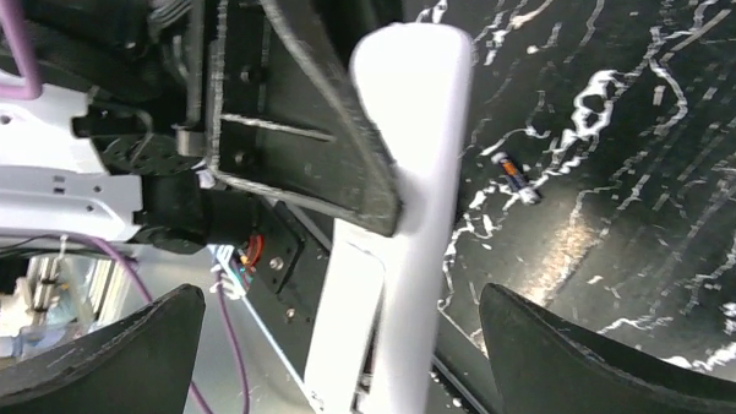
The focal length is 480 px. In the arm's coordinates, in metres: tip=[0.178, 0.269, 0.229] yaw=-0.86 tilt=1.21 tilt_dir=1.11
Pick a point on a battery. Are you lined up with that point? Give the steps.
Battery: pixel (517, 180)
Spot straight below the gripper: (362, 297)
Error right in the picture ≈ -0.041 m, ignoring height (the point only appears right of the landing spot because of the viewpoint)
Error up in the picture ≈ 0.084 m
Picture right, in the arm's axes = (cos(yaw), sin(yaw)) = (cos(-0.86), sin(-0.86)) = (0.652, -0.758)
Picture up, in the arm's axes = (-sin(yaw), cos(yaw)) = (0.758, 0.652)
Move = error right * picture right + error up * picture up = -0.041 * (0.652, -0.758) + 0.084 * (0.758, 0.652) = (0.037, 0.086) m
Goal = tip + move = (0.178, 0.269) + (0.037, 0.086) = (0.215, 0.355) m
Distance to move = sqrt(0.037^2 + 0.086^2) = 0.094 m
Lined up (within 0.02 m)? 0.094 >= 0.02, so no
